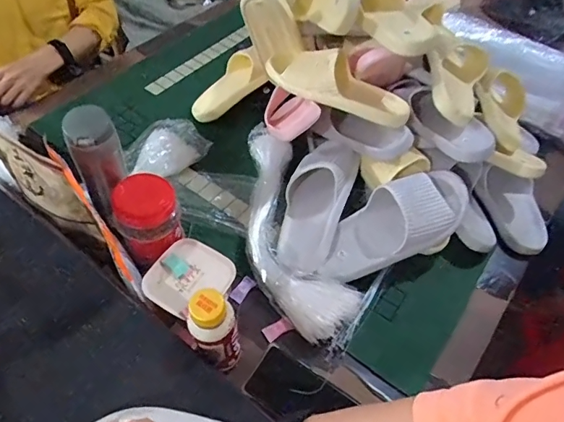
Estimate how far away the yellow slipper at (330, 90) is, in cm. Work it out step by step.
Edges: (266, 61), (410, 110)
Actual size parallel to the image plane ≈ 25.6 cm
Apparent size = √((410 − 266)² + (110 − 61)²) = 152 px
Focal length ≈ 440 px
Distance from the camera = focal length × actual size ÷ apparent size = 440 × 25.6 ÷ 152 = 74.1 cm
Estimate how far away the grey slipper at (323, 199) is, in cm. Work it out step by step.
Edges: (336, 142), (291, 268)
Actual size parallel to the image plane ≈ 22.5 cm
Apparent size = √((336 − 291)² + (268 − 142)²) = 134 px
Distance from the camera = focal length × actual size ÷ apparent size = 440 × 22.5 ÷ 134 = 73.9 cm
